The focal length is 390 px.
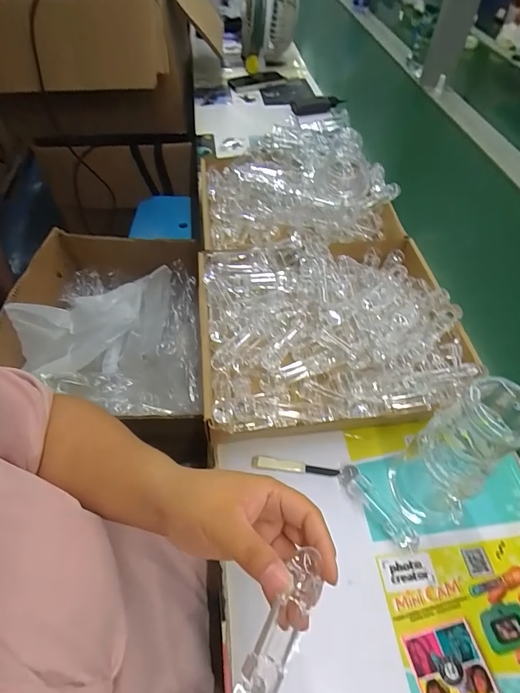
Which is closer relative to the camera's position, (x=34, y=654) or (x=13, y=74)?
(x=34, y=654)

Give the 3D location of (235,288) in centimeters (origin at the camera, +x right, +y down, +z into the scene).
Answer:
(-3.2, -7.6, 51.6)

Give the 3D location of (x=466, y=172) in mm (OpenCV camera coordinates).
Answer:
(376, -316, 711)

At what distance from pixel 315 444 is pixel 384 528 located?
0.357ft

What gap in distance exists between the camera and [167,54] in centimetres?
92.7

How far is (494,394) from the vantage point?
30.0 cm

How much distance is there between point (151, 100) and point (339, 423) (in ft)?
3.262

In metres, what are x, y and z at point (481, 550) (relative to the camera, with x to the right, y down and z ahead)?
(0.214, 0.196, 0.378)

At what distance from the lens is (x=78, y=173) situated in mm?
1119

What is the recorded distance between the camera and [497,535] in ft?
1.269

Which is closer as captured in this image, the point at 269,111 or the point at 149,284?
the point at 149,284

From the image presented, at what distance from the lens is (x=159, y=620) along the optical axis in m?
0.380

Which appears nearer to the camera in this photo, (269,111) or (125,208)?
(269,111)

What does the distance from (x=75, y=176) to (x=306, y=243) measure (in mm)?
921

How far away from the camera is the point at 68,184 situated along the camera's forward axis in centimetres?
120.7

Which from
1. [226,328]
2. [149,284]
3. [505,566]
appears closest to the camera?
[505,566]

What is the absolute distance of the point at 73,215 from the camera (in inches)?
54.32

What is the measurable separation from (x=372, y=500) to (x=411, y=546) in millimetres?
53

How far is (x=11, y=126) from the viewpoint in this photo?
107.1 cm

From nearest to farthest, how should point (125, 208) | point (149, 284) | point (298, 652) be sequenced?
1. point (298, 652)
2. point (149, 284)
3. point (125, 208)

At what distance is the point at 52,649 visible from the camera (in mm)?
227

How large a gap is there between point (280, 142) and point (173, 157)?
497mm

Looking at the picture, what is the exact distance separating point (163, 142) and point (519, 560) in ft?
3.945
